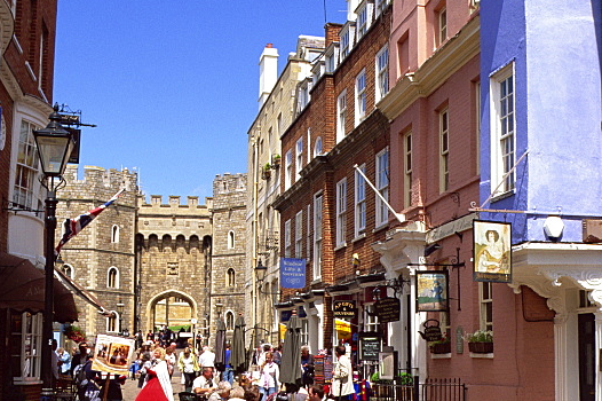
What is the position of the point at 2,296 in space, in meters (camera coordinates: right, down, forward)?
(-5.51, 1.77, 18.89)

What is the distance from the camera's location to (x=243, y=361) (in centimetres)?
2938

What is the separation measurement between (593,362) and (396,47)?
1111cm

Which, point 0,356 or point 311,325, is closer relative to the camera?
point 0,356

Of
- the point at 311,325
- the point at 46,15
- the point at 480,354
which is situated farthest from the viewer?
the point at 311,325

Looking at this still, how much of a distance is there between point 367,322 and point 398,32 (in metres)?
7.44

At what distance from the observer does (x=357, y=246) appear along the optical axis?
26.9 m

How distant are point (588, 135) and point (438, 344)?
6.63 m

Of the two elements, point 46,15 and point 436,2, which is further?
point 46,15

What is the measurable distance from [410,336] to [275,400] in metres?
3.28

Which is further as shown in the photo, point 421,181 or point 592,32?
point 421,181

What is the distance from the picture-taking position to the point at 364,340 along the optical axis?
23.4 m

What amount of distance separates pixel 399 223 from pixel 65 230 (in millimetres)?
7308

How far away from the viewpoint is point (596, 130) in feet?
48.3

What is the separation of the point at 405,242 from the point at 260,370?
7996 mm

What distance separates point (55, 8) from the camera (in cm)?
2707

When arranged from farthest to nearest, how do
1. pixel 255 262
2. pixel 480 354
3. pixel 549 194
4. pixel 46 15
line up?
pixel 255 262 → pixel 46 15 → pixel 480 354 → pixel 549 194

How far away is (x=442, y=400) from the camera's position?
19.1 meters

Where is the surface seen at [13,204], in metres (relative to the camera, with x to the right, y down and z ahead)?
(-5.53, 0.07, 19.61)

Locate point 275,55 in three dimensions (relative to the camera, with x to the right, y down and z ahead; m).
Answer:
(-1.27, -7.30, 49.95)

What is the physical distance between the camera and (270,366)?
26.4 meters

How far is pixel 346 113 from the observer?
96.8ft

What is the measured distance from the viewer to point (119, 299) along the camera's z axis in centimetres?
7153
